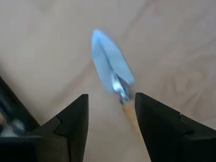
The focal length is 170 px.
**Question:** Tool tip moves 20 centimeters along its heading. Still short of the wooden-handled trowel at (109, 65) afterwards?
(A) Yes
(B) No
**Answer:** (B)

